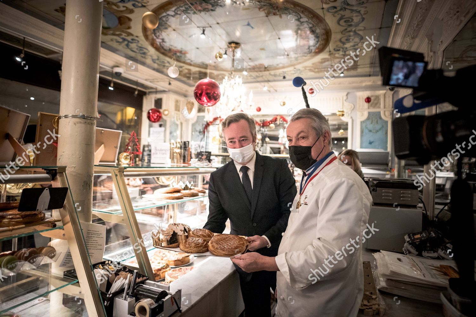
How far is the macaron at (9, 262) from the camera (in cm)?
124.4
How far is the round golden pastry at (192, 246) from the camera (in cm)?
159.0
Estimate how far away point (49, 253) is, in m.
1.410
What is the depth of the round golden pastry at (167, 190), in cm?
249.4
